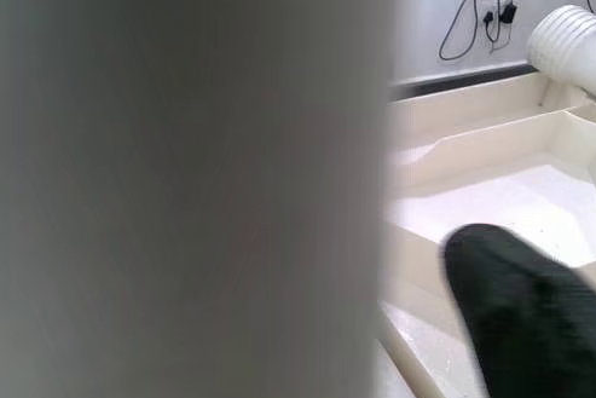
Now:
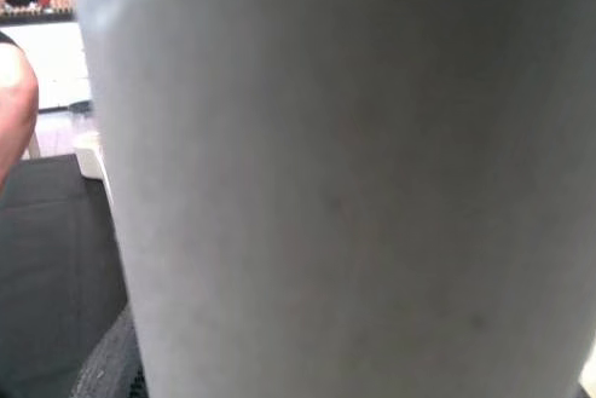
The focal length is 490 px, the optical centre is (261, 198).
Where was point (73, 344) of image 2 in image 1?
out of view
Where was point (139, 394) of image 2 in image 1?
on the gripper
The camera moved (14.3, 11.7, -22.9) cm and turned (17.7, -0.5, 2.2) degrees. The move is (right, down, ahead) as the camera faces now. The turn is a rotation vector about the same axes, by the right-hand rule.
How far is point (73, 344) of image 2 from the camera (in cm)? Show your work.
In image 1: out of view, so can't triangulate
Depth ≈ 32.8 cm
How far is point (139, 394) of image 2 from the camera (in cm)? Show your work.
In image 1: it moves with the camera, so can't triangulate
Depth ≈ 6.5 cm
